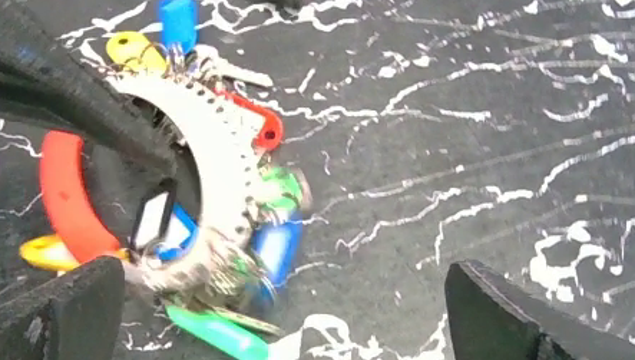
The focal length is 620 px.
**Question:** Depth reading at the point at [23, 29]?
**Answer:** 0.131m

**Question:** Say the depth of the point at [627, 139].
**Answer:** 0.334m

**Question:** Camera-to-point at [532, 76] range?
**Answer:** 0.350m

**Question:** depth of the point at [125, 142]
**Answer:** 0.155m

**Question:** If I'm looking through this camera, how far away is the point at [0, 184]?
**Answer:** 0.300m

